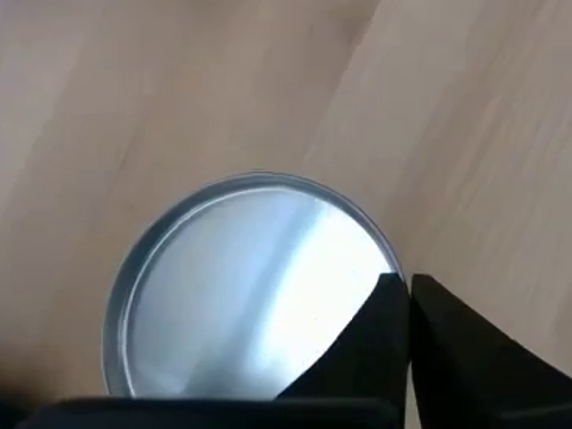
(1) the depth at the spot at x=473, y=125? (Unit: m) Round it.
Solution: 0.21
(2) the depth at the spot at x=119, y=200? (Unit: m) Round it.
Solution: 0.27
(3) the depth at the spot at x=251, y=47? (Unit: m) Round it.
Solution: 0.27
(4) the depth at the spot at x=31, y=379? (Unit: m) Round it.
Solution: 0.27
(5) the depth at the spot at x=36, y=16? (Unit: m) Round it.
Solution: 0.28
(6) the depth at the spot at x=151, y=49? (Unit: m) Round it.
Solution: 0.27
